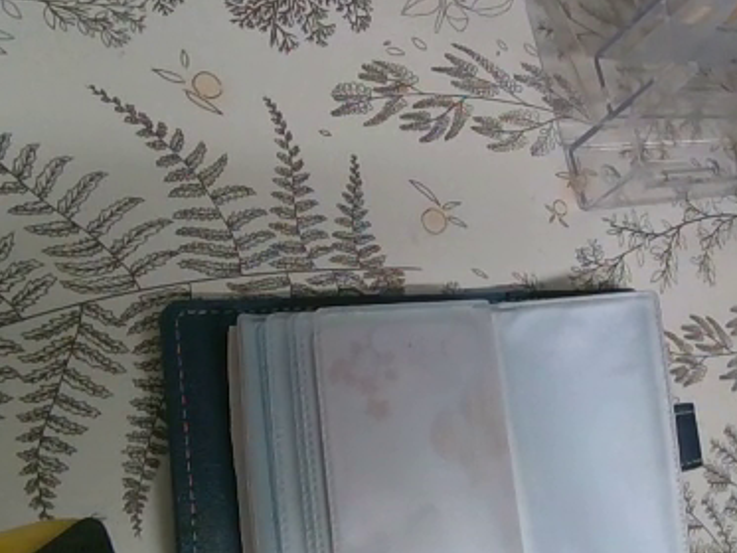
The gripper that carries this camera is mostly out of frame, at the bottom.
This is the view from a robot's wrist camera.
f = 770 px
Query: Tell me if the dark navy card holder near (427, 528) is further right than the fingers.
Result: No
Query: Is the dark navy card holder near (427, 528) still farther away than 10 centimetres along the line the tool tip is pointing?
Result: No
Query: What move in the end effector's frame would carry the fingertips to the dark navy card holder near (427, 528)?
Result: Left by 1.3 centimetres; down by 7.0 centimetres; forward by 7.5 centimetres
